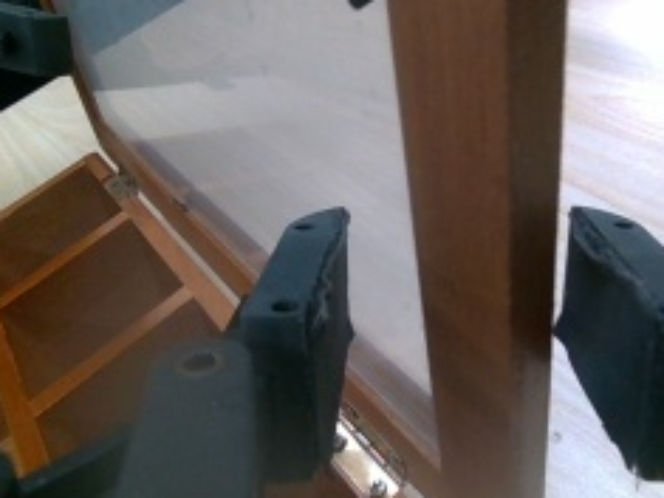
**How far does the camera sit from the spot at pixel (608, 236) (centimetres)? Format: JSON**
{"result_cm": 8.6}

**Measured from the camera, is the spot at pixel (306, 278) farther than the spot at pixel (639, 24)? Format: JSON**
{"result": false}

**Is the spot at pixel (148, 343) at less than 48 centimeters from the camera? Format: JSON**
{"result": true}

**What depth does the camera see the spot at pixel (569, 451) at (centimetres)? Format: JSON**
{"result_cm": 17.6}

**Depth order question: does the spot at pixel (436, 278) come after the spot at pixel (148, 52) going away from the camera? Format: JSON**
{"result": false}

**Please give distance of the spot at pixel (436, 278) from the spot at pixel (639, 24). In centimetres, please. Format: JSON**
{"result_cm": 29.8}

